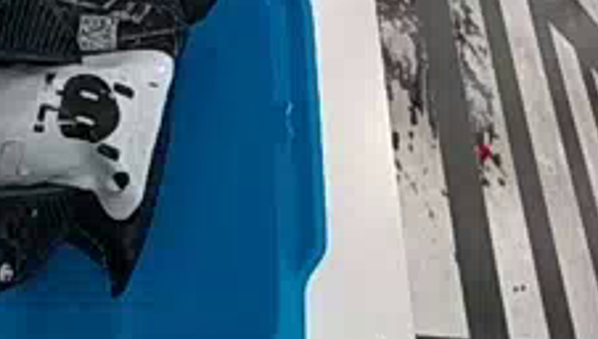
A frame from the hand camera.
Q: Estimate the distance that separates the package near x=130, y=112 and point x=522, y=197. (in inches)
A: About 98.4 in
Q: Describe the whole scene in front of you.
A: On the left, a black item with a white panel and dark printed markings appears over a smooth blue surface that looks like a bin or tray. A plain white strip runs beside the blue edge. On the right is a surface with grey and white stripes, dark speckles and a small red spot.
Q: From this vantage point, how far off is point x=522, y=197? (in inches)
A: About 96.9 in
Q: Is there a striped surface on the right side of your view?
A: Yes, there is.
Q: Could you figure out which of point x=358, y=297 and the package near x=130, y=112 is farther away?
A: Point x=358, y=297
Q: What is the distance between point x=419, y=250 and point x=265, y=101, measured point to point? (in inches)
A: About 64.1 in
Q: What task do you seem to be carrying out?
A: Possibly handling an item at a blue bin
